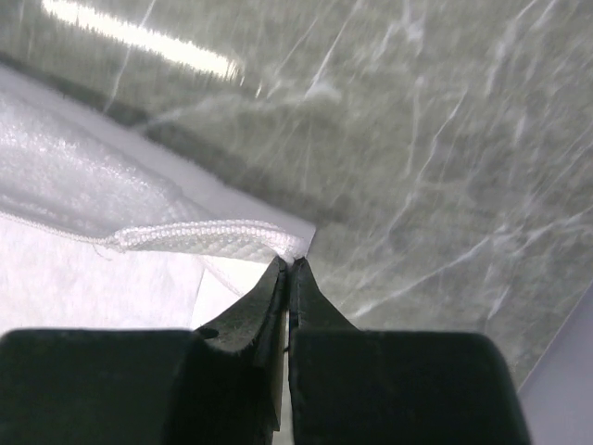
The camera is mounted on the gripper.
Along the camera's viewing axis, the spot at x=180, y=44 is 247 mm out.
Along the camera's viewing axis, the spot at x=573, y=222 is 269 mm out.
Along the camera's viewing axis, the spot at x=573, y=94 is 244 mm out.
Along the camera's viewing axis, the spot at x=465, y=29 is 236 mm out.
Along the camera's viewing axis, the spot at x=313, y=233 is 278 mm out.
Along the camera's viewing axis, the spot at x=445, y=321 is 299 mm out.
